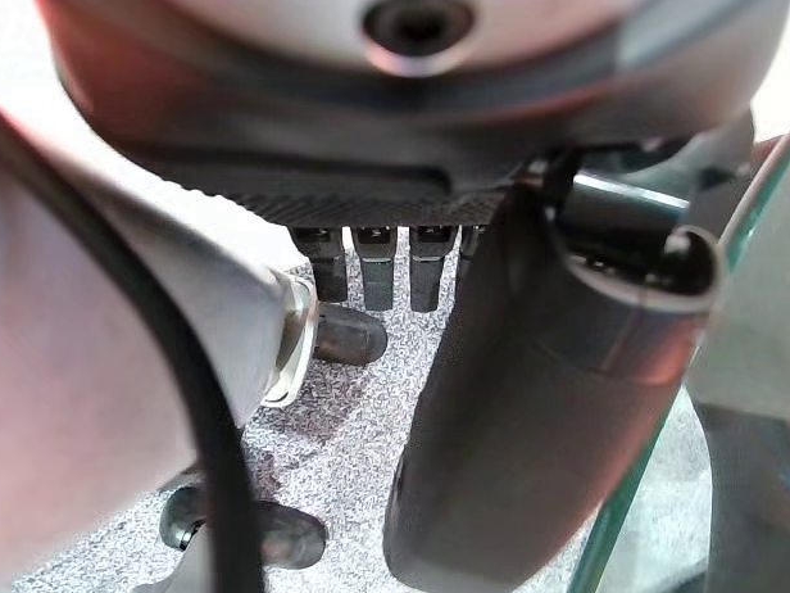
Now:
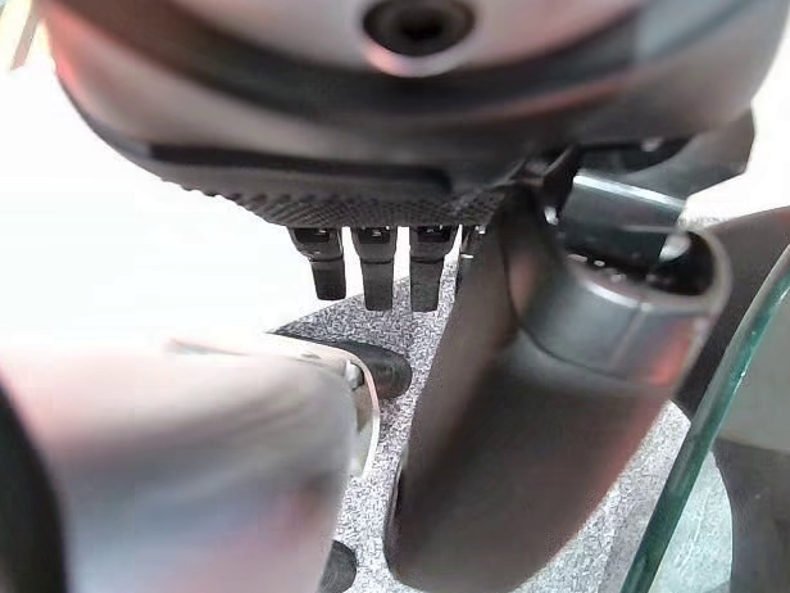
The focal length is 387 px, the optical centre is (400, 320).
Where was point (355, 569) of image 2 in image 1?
[325, 542]
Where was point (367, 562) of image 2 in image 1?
[337, 536]
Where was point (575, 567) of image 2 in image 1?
hidden
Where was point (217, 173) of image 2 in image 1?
on the gripper
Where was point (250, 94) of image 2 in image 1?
on the gripper
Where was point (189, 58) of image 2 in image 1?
on the gripper
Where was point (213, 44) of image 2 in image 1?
on the gripper
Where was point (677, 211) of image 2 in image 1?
on the gripper
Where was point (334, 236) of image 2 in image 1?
on the gripper
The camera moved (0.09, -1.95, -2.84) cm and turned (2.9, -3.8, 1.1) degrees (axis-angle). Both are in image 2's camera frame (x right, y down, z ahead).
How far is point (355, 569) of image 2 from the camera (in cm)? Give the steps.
Match in image 1: (325, 542)
Lens distortion: small
Without the rotation = (325, 542) rotated by (-2.9, 3.8, -1.1) degrees = (354, 568)
Shift in x = 354 - 355 = -1 px, too small to triangulate
Depth ≈ 54.9 cm
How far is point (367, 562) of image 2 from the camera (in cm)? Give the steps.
Match in image 1: (337, 536)
Lens distortion: small
Without the rotation = (337, 536) rotated by (-2.9, 3.8, -1.1) degrees = (366, 561)
Shift in x = 366 - 367 = -1 px, too small to triangulate
Depth ≈ 56.0 cm
